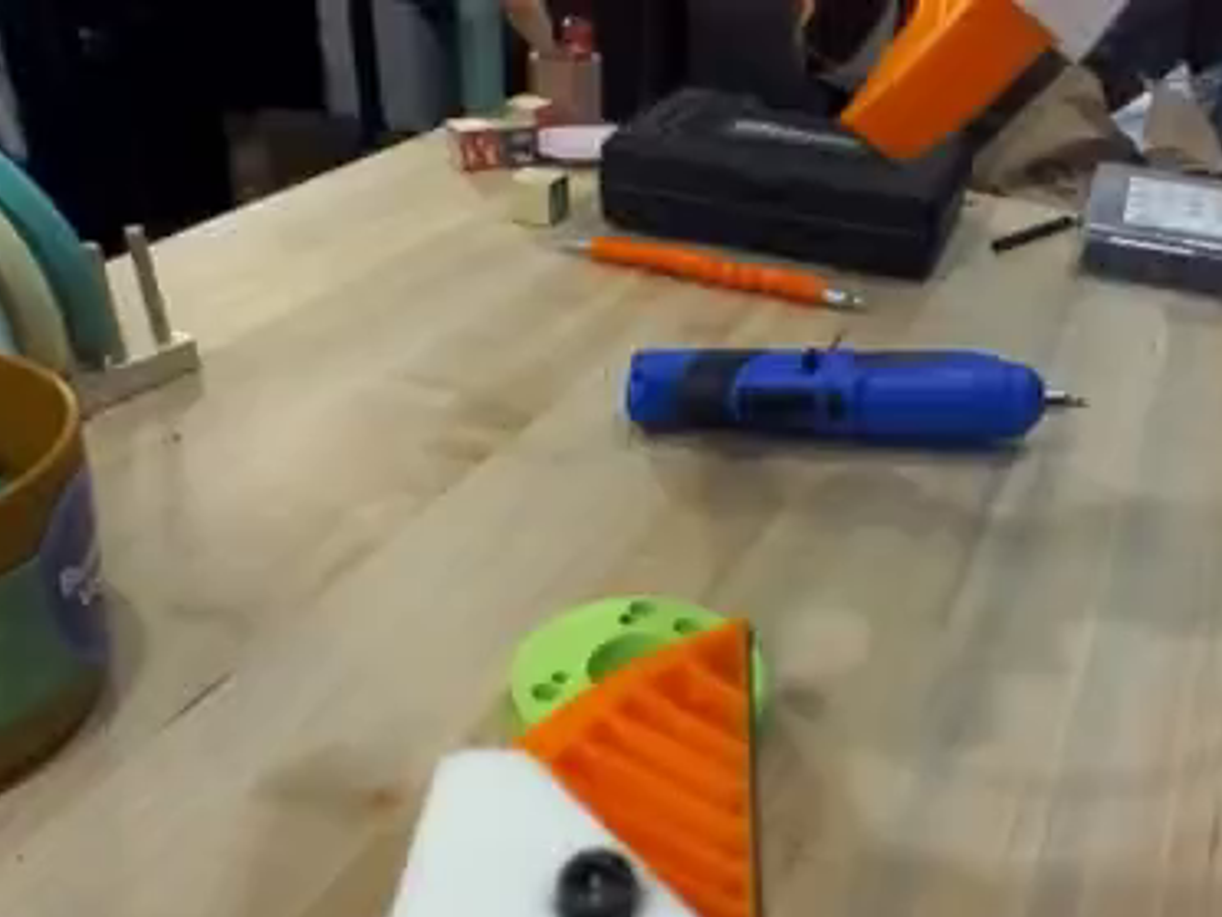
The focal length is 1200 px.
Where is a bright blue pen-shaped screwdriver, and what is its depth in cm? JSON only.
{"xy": [836, 392], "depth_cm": 56.8}
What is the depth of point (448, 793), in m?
0.14
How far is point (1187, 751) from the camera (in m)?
0.43
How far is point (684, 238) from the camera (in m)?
0.81
